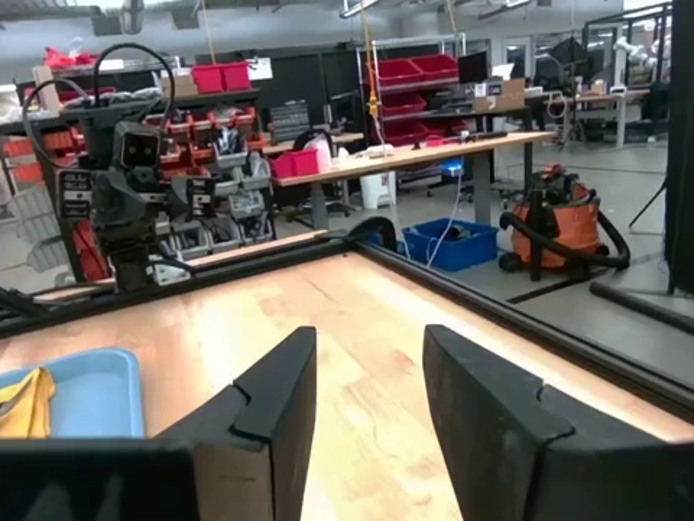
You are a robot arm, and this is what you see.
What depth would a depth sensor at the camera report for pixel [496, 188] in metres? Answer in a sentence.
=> From the lens, pixel [496, 188] is about 3.83 m away.
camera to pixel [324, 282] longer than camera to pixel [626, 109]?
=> No
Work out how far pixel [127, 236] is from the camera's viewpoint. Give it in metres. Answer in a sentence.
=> The camera depth at pixel [127, 236] is 0.67 m.
